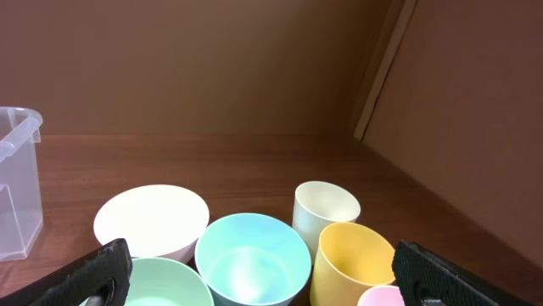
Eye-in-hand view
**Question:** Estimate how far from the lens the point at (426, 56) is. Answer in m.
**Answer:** About 0.586 m.

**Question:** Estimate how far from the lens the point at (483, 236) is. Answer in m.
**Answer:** About 0.457 m.

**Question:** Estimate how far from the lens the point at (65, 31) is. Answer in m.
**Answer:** About 0.463 m.

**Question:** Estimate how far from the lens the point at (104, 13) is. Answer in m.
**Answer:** About 0.470 m.

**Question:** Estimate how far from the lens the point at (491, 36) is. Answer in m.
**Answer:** About 0.476 m.

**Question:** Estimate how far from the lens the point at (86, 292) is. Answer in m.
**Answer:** About 0.071 m.

